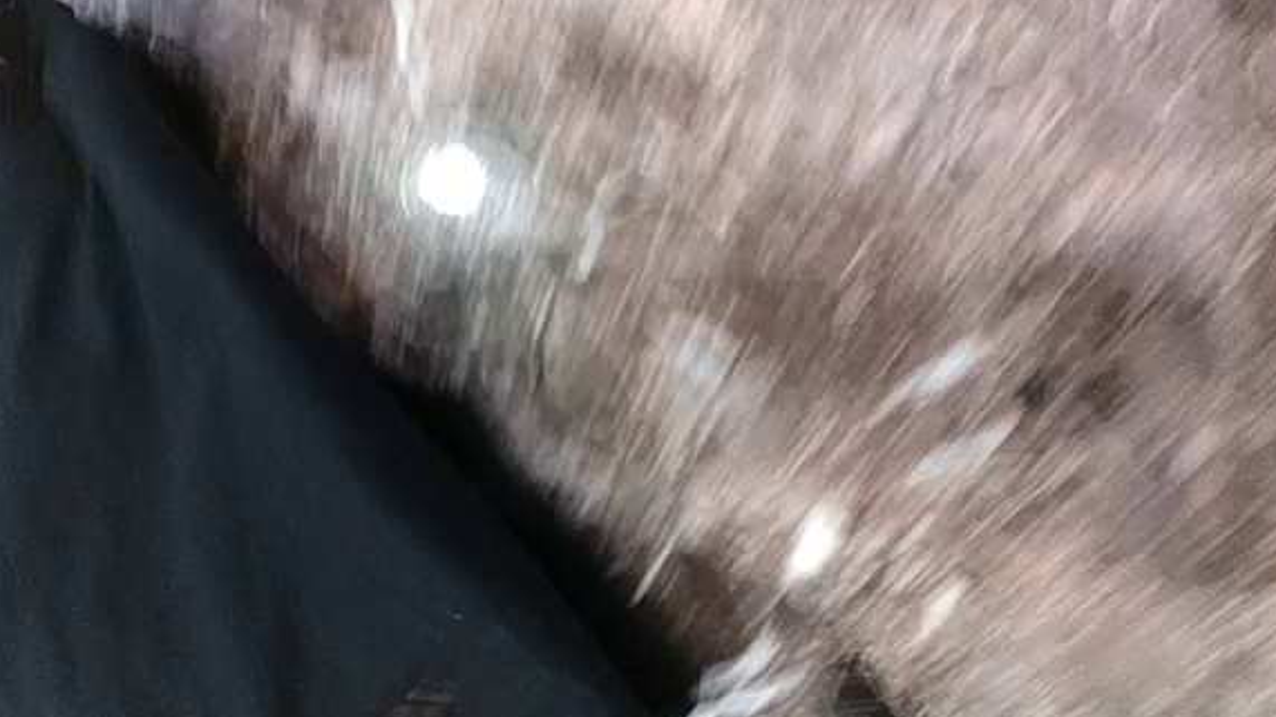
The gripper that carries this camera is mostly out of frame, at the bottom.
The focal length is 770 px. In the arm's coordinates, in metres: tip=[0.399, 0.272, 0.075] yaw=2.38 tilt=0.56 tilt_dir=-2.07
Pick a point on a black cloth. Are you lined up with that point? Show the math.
Black cloth: at (217, 555)
Spot straight below the gripper: (693, 579)
Error right in the picture ≈ -0.115 m
Error up in the picture ≈ -0.002 m
Picture right, in the arm's axes = (cos(yaw), sin(yaw)) = (cos(2.38), sin(2.38)) = (-0.724, 0.690)
Picture up, in the arm's axes = (-sin(yaw), cos(yaw)) = (-0.690, -0.724)
Move = error right * picture right + error up * picture up = -0.115 * (-0.724, 0.690) + (-0.002) * (-0.690, -0.724) = (0.085, -0.078) m
Goal = tip + move = (0.399, 0.272) + (0.085, -0.078) = (0.484, 0.194) m
Distance to move = sqrt(0.085^2 + (-0.078)^2) = 0.115 m
Lined up (within 0.02 m)? 0.115 >= 0.02, so no
